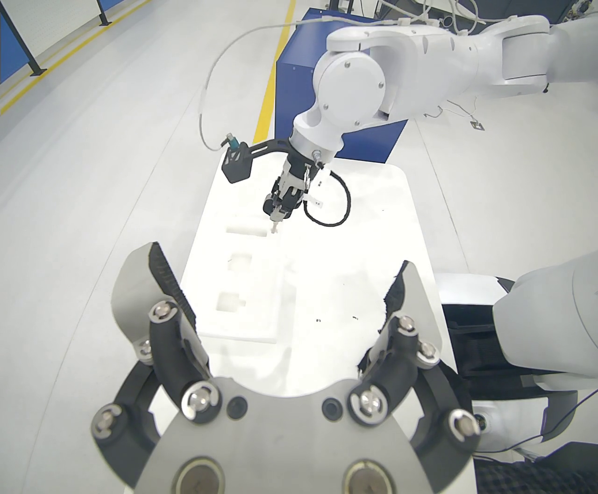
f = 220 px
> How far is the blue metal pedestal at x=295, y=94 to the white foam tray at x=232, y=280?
57.8 cm.
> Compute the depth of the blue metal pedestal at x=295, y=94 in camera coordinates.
65.6 cm.
